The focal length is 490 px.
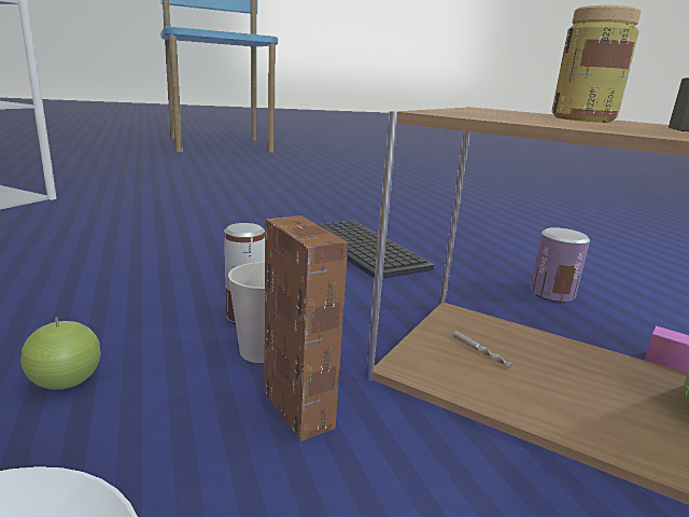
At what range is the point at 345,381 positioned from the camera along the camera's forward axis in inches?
22.45

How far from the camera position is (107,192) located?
1.31 metres

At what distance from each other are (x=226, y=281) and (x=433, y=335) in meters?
0.29

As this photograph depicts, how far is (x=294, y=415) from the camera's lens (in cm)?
47.7

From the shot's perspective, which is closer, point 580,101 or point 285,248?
point 285,248

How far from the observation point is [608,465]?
457 millimetres

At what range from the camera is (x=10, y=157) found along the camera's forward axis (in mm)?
1665

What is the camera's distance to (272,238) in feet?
1.52

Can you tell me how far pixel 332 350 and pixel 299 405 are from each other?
0.06 m

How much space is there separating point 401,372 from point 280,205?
0.81m

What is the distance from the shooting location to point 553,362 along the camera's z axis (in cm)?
61.9

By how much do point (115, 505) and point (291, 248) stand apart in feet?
0.76

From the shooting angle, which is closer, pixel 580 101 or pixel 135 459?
pixel 135 459

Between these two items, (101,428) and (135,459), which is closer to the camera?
(135,459)

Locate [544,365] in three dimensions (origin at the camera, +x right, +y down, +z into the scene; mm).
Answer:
(248, 133, 610)

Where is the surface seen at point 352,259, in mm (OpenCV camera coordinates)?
(15, 1, 922)

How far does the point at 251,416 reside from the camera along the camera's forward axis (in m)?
0.50
